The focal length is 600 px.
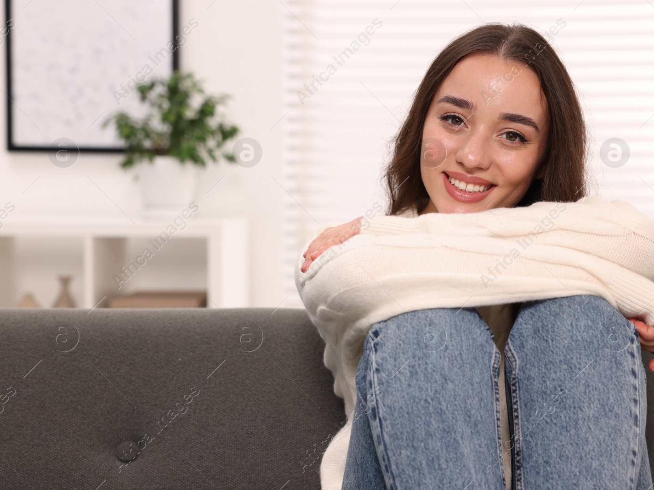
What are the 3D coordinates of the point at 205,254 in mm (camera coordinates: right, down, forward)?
(-487, 37, 2402)

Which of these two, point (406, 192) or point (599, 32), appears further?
point (599, 32)

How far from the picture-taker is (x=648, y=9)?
2.26 meters

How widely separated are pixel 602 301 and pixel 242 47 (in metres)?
1.92

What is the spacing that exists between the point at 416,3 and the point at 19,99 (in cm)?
159

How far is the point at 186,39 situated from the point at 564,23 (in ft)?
4.77

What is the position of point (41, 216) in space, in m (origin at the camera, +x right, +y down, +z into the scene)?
(-1.09, -0.11, 2.29)

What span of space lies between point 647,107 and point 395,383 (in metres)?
2.07

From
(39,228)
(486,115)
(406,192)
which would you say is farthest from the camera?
(39,228)

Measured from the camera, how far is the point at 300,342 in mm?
1070

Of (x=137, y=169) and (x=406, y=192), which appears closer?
(x=406, y=192)

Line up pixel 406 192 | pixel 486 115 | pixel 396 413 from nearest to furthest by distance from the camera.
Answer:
pixel 396 413
pixel 486 115
pixel 406 192

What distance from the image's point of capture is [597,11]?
2266 millimetres

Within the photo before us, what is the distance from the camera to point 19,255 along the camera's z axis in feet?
7.92

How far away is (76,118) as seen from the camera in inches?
92.3

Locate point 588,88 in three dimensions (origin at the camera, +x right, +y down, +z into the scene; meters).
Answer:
(1.01, -0.60, 2.28)

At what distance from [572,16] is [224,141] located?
141 centimetres

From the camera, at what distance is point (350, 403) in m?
0.97

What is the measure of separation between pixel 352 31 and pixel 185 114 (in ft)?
2.41

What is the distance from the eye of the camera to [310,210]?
7.82 ft

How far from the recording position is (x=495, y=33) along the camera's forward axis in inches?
42.8

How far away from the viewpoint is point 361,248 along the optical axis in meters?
0.80

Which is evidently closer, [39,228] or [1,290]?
[39,228]
